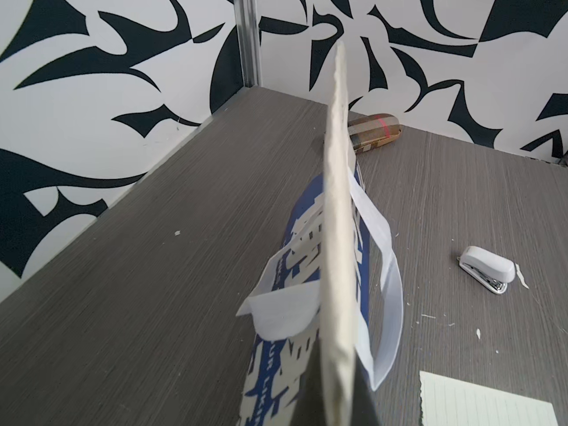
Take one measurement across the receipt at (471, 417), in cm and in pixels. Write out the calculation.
Actual size ≈ 13.4 cm
Edge pixels: (421, 417), (555, 417)
Size in pixels = 555 − 421 = 134 px
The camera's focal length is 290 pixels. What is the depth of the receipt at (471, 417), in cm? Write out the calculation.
Depth = focal length × actual size / size in pixels = 290 × 13.4 / 134 = 29.0 cm
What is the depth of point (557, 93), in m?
0.565
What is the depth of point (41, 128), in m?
0.324
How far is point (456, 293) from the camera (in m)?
0.366
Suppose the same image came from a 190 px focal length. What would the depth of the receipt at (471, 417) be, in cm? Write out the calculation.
Depth = focal length × actual size / size in pixels = 190 × 13.4 / 134 = 19.0 cm
